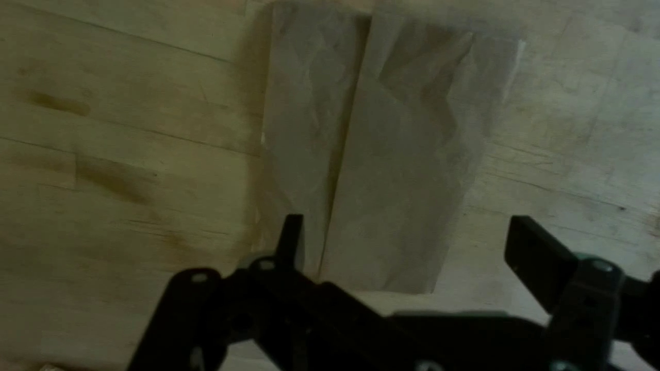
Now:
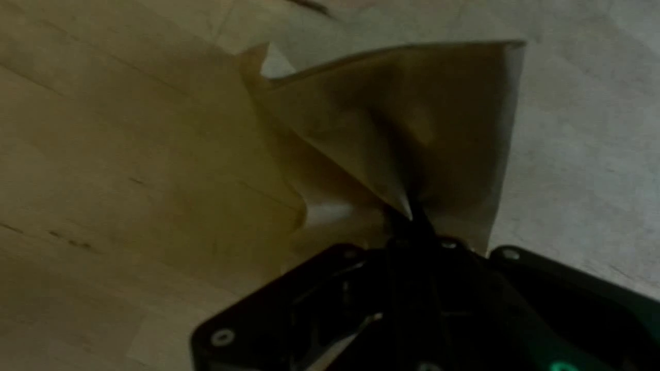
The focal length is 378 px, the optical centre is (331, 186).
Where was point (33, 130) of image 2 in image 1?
[251, 187]
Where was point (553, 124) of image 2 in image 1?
[643, 99]
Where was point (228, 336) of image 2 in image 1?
on the gripper
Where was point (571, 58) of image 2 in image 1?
out of view
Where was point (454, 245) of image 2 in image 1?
on the gripper
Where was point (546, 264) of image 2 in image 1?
on the gripper
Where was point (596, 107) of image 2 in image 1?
out of view
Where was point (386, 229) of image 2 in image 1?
moved
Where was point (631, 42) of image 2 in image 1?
out of view
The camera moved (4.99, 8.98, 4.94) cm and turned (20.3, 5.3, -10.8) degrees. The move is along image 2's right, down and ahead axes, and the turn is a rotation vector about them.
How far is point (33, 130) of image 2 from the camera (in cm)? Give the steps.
Same point in image 1: (251, 187)
Lens distortion: small
With the camera's turn undone = (251, 187) rotated by (-20.3, -5.3, 10.8) degrees = (195, 308)
Shift in y = 308 - 130 = 178 px
Pixels from centre = 308 - 186 = 122 px
Depth = (focal length * move down - pixels from centre * move ahead) / shift = (378 * 8.98 - 122 * 4.94) / 178 = (3394.44 - 602.68) / 178 = 2791.76 / 178 = 15.7 cm
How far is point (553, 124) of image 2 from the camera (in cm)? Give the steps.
Same point in image 1: (643, 99)
Lens distortion: small
With the camera's turn undone = (643, 99) rotated by (-20.3, -5.3, 10.8) degrees = (588, 289)
Shift in y = 289 - 124 = 165 px
Pixels from centre = 289 - 186 = 103 px
Depth = (focal length * move down - pixels from centre * move ahead) / shift = (378 * 8.98 - 103 * 4.94) / 165 = (3394.44 - 508.82) / 165 = 2885.62 / 165 = 17.5 cm
